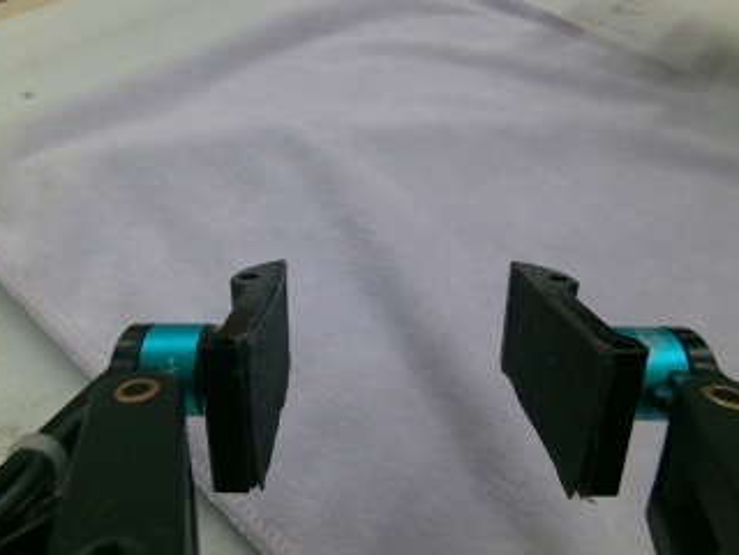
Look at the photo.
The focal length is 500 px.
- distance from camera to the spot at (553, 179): 24.5 cm
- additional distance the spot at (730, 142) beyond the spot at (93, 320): 11.0 cm
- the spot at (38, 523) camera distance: 5.6 cm
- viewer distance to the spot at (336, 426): 15.8 cm
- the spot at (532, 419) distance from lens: 9.3 cm
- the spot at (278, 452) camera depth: 15.1 cm
